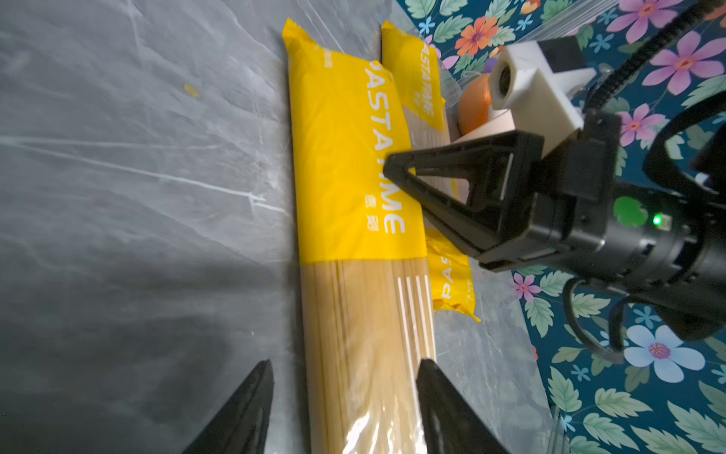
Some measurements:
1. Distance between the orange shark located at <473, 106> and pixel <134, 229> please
53.3 centimetres
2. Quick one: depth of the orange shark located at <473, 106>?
47.1 centimetres
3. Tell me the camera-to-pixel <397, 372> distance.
13.6 centimetres
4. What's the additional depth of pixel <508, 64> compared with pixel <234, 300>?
6.1 centimetres
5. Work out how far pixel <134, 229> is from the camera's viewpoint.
9.8 centimetres
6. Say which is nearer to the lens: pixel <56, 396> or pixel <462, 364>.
Pixel <56, 396>
